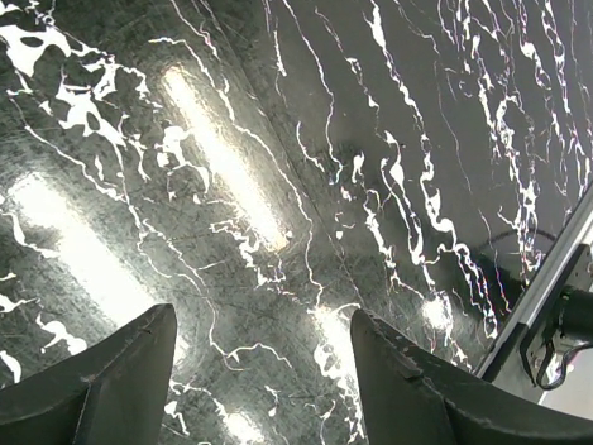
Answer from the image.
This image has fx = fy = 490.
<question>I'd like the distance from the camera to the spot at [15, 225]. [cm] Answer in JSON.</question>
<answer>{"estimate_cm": 22.3}</answer>
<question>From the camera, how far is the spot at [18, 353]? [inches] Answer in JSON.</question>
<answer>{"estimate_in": 8.9}</answer>
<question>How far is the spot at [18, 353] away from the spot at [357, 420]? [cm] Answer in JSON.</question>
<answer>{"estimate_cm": 27.4}</answer>
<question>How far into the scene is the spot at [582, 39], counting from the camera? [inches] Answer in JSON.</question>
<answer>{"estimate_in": 24.5}</answer>
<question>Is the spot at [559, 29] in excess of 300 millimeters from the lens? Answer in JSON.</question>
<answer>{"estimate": true}</answer>
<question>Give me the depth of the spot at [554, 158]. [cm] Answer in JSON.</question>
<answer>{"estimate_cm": 60.2}</answer>
